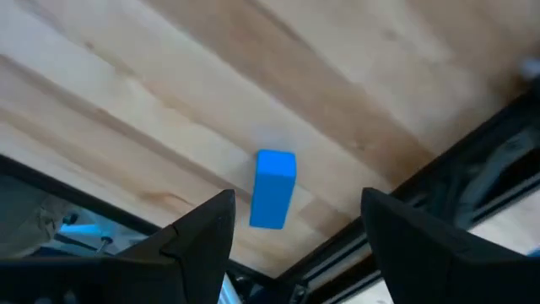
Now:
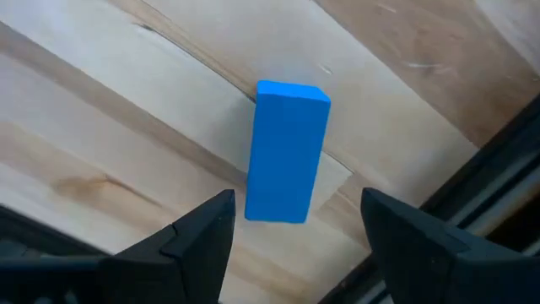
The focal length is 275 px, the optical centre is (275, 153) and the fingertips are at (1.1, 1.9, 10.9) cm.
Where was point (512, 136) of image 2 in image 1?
[412, 184]
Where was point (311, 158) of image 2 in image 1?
[287, 195]
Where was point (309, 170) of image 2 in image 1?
[285, 201]
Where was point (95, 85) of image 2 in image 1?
[167, 149]
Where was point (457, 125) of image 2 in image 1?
[381, 174]
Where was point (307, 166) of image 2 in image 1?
[284, 199]
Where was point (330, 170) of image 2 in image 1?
[301, 195]
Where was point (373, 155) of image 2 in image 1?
[327, 188]
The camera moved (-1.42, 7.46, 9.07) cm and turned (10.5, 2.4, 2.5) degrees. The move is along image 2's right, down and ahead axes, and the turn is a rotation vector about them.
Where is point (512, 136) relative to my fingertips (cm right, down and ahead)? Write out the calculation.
Match in image 1: (412, 184)
Lens distortion: small
Corrected for the turn = (412, 184) rotated by (-10.5, -2.4, -2.5) degrees = (405, 230)
Parallax in x = 405 − 512 = -107 px
Pixels from centre = 405 − 275 = 130 px
Depth = (focal length × move right − pixels from centre × move ahead) / parallax = (275 × (-1.42) − 130 × 9.07) / (-107) = (-390.5 − 1179.1) / (-107) = -1569.6 / (-107) = 14.7 cm
Right of the camera ≈ 12.9 cm
Down from the camera ≈ -0.9 cm
From the fingertips = (right, down, depth) − fingertips = (12.9, -0.9, 14.7) − (1.1, 1.9, 10.9) = (11.8, -2.8, 3.8) cm
If I closed now, would that point be between the fingertips? no
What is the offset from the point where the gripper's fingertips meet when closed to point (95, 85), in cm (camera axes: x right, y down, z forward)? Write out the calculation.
Match in image 1: (167, 149)
Lens distortion: small
Corrected for the turn = (167, 149) rotated by (-10.5, -2.4, -2.5) degrees = (153, 205)
Parallax in y = 205 − 85 = 120 px
Pixels from centre = 205 − 153 = 52 px
Depth = (focal length × move down − pixels from centre × move ahead) / parallax = (275 × 7.46 − 52 × 9.07) / 120 = (2051.5 − 471.64) / 120 = 1579.86 / 120 = 13.2 cm
Right of the camera = (x − centre x) × depth / focal length = (95 − 275) × 13.2 / 275 = -8.6 cm
Down from the camera = (y − centre y) × depth / focal length = (85 − 153) × 13.2 / 275 = -3.3 cm
From the fingertips = (right, down, depth) − fingertips = (-8.6, -3.3, 13.2) − (1.1, 1.9, 10.9) = (-9.7, -5.2, 2.3) cm
If I closed now, would that point be between the fingertips? no
